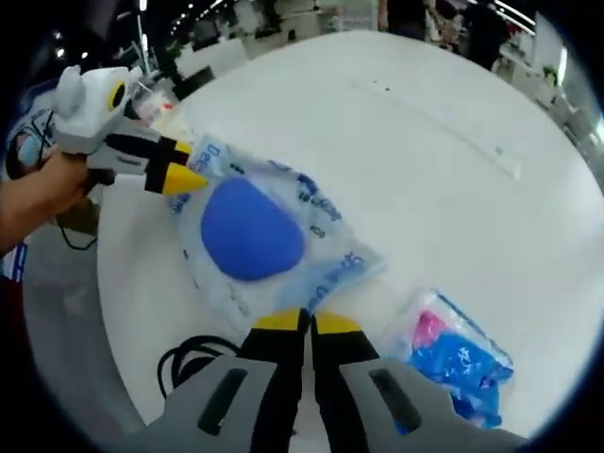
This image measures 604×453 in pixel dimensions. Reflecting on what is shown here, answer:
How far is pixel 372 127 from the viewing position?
21.2cm

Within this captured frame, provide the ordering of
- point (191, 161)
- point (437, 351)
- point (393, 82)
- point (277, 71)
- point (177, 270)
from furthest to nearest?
point (277, 71) → point (393, 82) → point (191, 161) → point (177, 270) → point (437, 351)

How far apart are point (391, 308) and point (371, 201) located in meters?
0.090

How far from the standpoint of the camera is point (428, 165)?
0.173 metres

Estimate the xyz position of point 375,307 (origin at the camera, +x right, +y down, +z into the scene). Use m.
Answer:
(0.049, 0.060, 0.128)

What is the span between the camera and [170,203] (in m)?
0.213

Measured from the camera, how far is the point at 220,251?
161mm

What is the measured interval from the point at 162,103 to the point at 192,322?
30.5 cm

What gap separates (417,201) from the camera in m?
0.158

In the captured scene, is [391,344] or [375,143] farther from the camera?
[375,143]

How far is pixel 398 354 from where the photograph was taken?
0.106 m

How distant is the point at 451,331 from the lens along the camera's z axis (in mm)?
103

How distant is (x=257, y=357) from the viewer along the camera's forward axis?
0.203 ft

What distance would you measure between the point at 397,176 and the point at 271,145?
5.83 inches

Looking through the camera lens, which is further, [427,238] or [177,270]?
[177,270]

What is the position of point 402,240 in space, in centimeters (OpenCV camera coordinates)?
(7.7, 1.4, 14.6)

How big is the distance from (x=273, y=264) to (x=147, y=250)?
7.27 inches

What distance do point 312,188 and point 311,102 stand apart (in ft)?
0.570

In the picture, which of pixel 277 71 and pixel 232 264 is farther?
pixel 277 71

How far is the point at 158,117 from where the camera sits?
211 millimetres

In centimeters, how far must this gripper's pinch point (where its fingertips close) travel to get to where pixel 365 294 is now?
3.2

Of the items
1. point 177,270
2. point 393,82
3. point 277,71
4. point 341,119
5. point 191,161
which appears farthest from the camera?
point 277,71

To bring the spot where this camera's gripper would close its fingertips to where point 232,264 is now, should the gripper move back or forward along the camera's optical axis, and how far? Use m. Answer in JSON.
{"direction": "forward", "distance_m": 0.026}

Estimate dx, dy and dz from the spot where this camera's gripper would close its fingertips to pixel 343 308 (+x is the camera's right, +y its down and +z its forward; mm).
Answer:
(16, 6, 5)

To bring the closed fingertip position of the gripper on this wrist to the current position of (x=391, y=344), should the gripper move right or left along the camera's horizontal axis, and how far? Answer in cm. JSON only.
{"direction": "right", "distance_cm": 4.8}

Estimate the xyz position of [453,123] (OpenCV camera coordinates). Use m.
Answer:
(0.206, -0.139, 0.197)

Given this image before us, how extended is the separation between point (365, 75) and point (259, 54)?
350.4 centimetres
